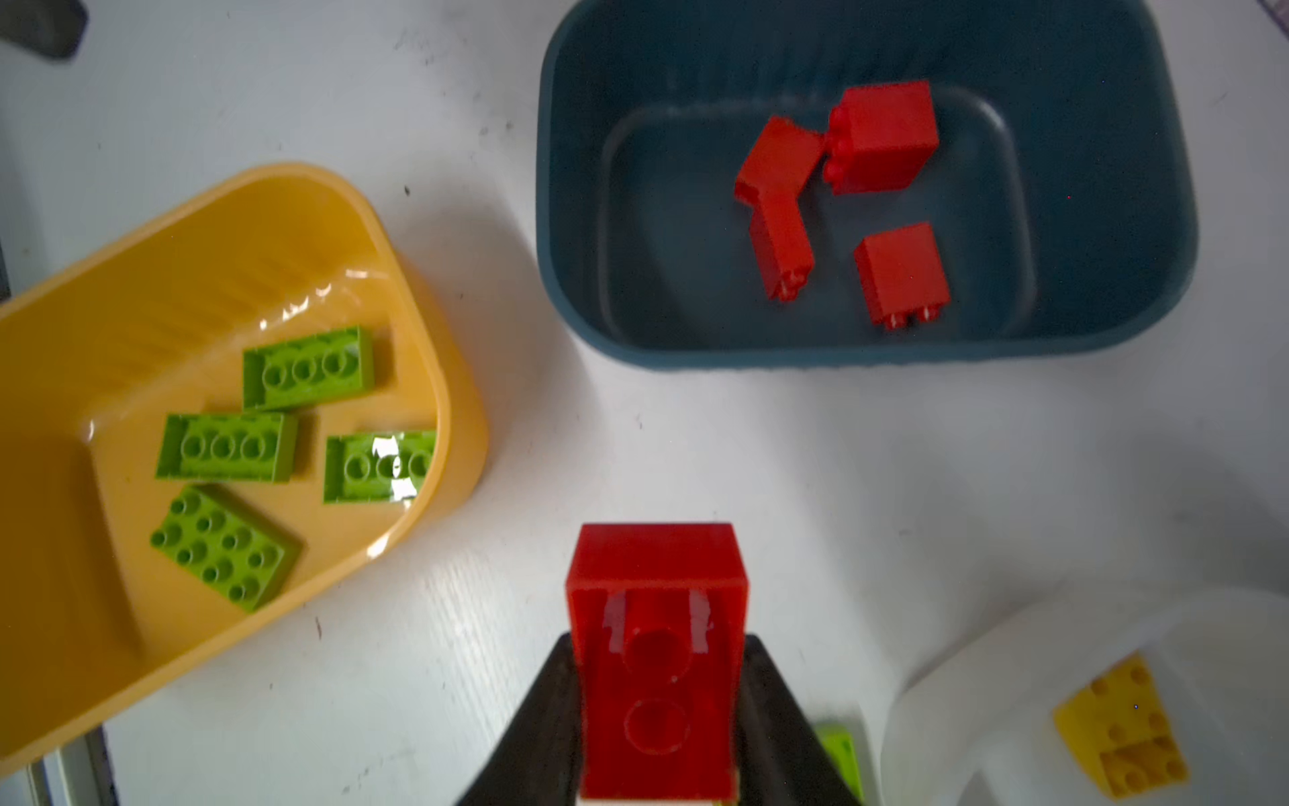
Q1. Would moving the gripper rightward in the image take it from the small green brick @ column 319, row 367 toward the small red lego @ column 897, row 258?
A1. Yes

Q2. After a left-right flip of the image, is the small red lego @ column 897, row 258 to the left or right of the small green brick @ column 319, row 367?
A2. Left

